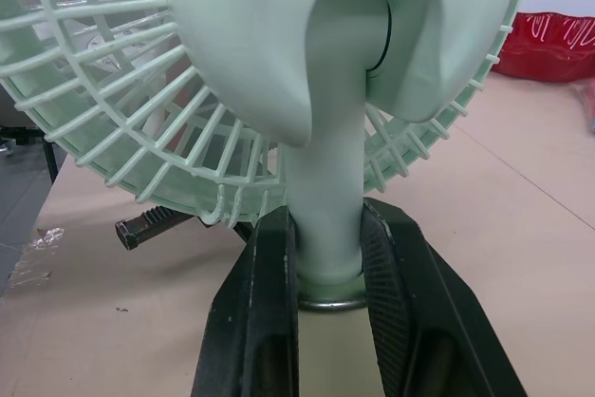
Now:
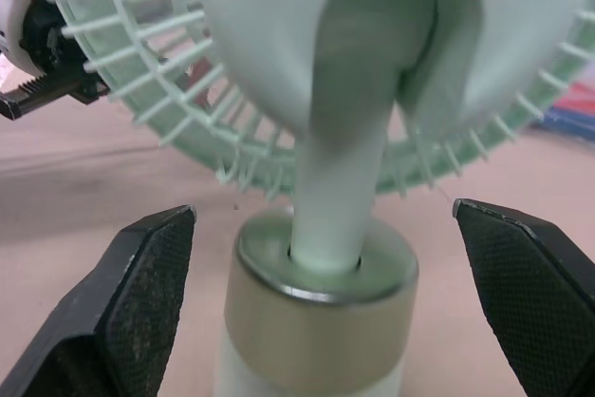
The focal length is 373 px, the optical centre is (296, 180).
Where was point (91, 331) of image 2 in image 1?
on the gripper
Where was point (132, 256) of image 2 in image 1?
on the gripper
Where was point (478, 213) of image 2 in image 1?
on the gripper
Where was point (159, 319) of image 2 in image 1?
on the gripper
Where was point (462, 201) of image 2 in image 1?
on the gripper
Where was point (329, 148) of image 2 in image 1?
moved
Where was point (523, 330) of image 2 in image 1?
on the gripper
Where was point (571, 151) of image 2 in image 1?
out of view
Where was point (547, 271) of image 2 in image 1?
on the gripper
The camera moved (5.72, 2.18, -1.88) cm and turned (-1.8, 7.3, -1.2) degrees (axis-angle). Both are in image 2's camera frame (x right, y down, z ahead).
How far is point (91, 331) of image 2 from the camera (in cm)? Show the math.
Match in image 1: it moves with the camera, so can't triangulate
Depth by eye ≈ 5.4 cm
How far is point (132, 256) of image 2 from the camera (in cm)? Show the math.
Match in image 1: it moves with the camera, so can't triangulate
Depth by eye ≈ 6.7 cm
